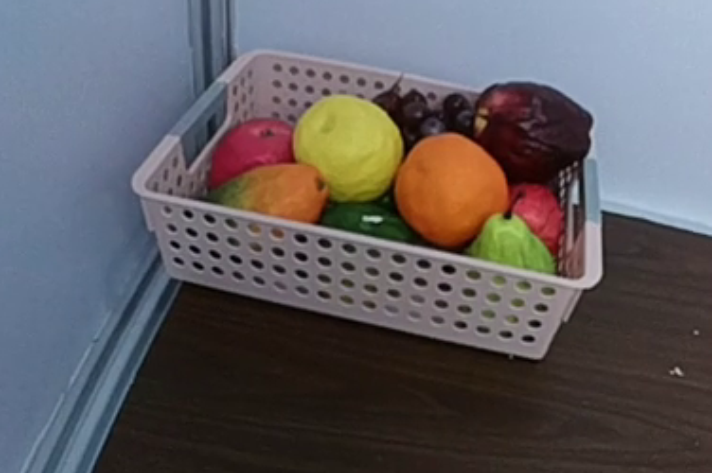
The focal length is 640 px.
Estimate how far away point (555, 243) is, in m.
0.444
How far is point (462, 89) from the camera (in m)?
0.501
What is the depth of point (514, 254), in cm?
37.8
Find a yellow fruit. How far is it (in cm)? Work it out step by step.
Pixel: (345, 135)
Endpoints: (312, 105), (387, 188)
Size in the image = sqrt((387 - 312)**2 + (188 - 105)**2) = 112 px
Real size ~ 7.6 cm
Distance from the camera = focal length * real size / size in the image = 640 * 7.6 / 112 = 43.4 cm
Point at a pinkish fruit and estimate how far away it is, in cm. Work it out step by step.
Pixel: (534, 201)
Endpoints: (516, 186), (561, 232)
Size in the image = sqrt((561 - 516)**2 + (232 - 186)**2) = 64 px
Real size ~ 4.5 cm
Distance from the camera = focal length * real size / size in the image = 640 * 4.5 / 64 = 45.0 cm
